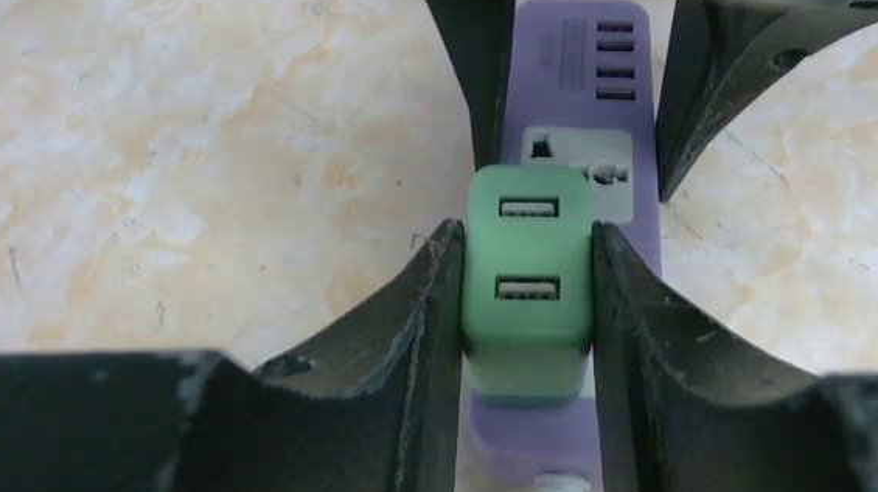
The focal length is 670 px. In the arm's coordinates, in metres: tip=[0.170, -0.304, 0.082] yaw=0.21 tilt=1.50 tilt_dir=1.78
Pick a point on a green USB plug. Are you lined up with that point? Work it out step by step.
Green USB plug: at (526, 318)
Going straight down, the gripper lands at: (530, 239)
Error right in the picture ≈ 0.001 m
Error up in the picture ≈ -0.025 m
Picture right, in the arm's axes = (cos(yaw), sin(yaw)) = (cos(0.21), sin(0.21)) = (0.978, 0.208)
Picture up, in the arm's axes = (-sin(yaw), cos(yaw)) = (-0.208, 0.978)
Move = error right × picture right + error up × picture up = 0.001 × (0.978, 0.208) + (-0.025) × (-0.208, 0.978) = (0.006, -0.024) m
New position = tip + move = (0.170, -0.304) + (0.006, -0.024) = (0.176, -0.328) m
Distance to move = √(0.006² + (-0.024)²) = 0.025 m
Lined up (within 0.02 m)? 0.025 ≥ 0.02, so no
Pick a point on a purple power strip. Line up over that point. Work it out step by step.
Purple power strip: at (580, 51)
Going straight down, the gripper lands at: (530, 239)
Error right in the picture ≈ 0.016 m
Error up in the picture ≈ 0.086 m
Picture right, in the arm's axes = (cos(yaw), sin(yaw)) = (cos(0.21), sin(0.21)) = (0.978, 0.208)
Picture up, in the arm's axes = (-sin(yaw), cos(yaw)) = (-0.208, 0.978)
Move = error right × picture right + error up × picture up = 0.016 × (0.978, 0.208) + 0.086 × (-0.208, 0.978) = (-0.002, 0.087) m
New position = tip + move = (0.170, -0.304) + (-0.002, 0.087) = (0.168, -0.217) m
Distance to move = √((-0.002)² + 0.087²) = 0.087 m
Lined up already (within 0.02 m)? 0.087 ≥ 0.02, so no
